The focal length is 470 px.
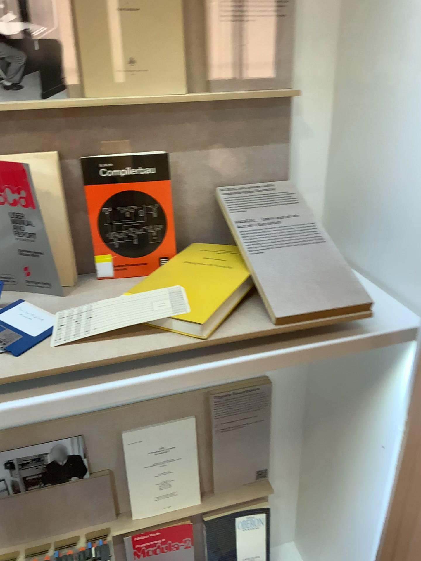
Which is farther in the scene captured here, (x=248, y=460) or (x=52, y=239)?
(x=248, y=460)

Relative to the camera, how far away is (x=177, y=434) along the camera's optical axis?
1085 millimetres

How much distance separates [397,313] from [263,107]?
406 millimetres

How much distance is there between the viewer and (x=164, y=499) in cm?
113

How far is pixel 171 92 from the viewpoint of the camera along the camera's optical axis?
741 mm

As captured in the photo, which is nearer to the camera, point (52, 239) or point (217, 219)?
point (52, 239)

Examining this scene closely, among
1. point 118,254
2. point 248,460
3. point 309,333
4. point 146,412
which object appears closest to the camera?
point 309,333

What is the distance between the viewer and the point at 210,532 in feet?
3.90

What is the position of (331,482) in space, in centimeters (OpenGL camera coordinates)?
(29, -49, -110)

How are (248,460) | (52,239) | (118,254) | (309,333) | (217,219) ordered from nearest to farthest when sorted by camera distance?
(309,333)
(52,239)
(118,254)
(217,219)
(248,460)

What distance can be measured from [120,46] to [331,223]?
51 centimetres

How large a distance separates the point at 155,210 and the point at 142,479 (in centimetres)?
67

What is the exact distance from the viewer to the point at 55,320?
25.7 inches

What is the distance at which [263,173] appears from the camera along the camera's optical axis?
2.83ft

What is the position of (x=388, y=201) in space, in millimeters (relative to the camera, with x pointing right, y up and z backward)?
(287, 117, -751)

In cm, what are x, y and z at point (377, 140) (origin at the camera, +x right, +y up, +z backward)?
(27, 22, -76)

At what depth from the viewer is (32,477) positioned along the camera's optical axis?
1.02 m

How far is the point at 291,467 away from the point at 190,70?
3.45ft

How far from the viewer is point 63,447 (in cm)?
102

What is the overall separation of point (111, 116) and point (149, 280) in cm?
27

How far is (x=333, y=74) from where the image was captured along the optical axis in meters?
0.85

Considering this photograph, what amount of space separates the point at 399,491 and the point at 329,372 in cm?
28
